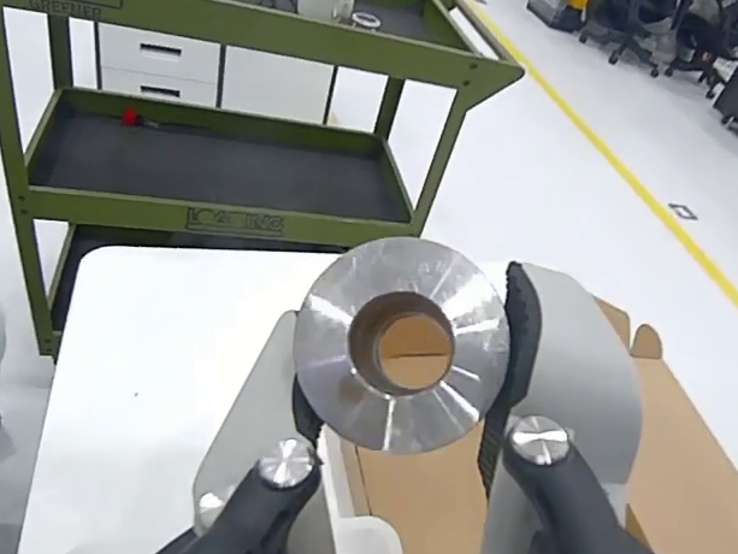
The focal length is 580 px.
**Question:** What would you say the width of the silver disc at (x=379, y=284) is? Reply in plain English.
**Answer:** Something like 39 mm.

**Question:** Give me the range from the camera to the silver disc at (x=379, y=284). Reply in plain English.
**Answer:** The silver disc at (x=379, y=284) sits about 108 mm away.

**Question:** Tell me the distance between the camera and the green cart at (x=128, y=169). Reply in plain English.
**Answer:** Around 990 mm.

